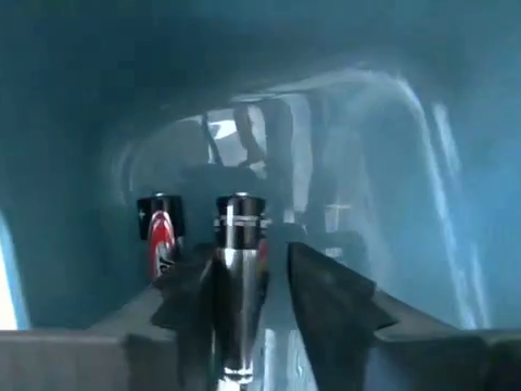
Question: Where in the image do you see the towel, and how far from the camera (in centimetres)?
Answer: I can't find the towel in this picture.

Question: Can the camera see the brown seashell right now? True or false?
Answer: false

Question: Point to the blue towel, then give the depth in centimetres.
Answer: I can't answer that: there isn't a blue towel in the photo.

